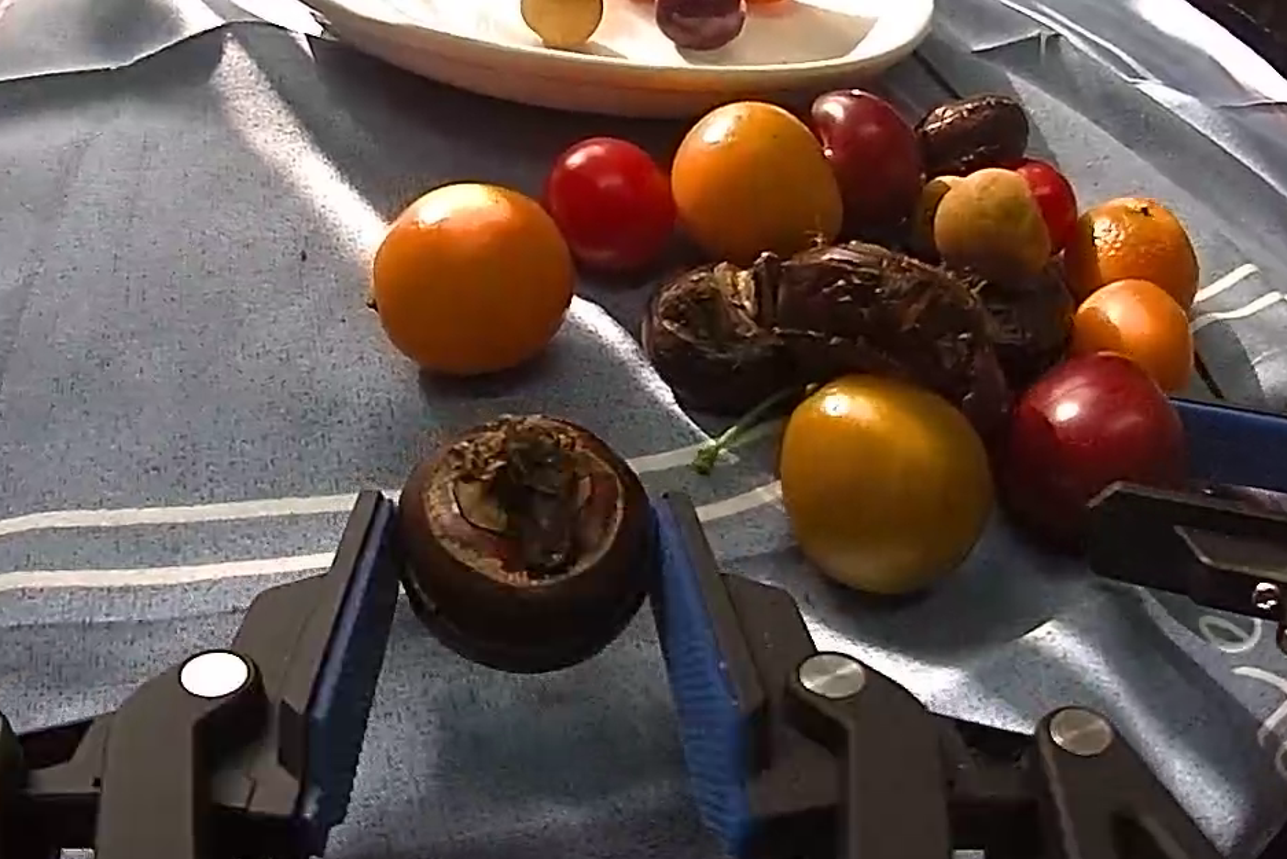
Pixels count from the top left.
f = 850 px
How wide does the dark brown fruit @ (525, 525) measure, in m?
0.032 m
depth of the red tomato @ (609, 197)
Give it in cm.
18.5 cm
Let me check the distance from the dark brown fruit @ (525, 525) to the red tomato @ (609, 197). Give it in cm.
9.6 cm
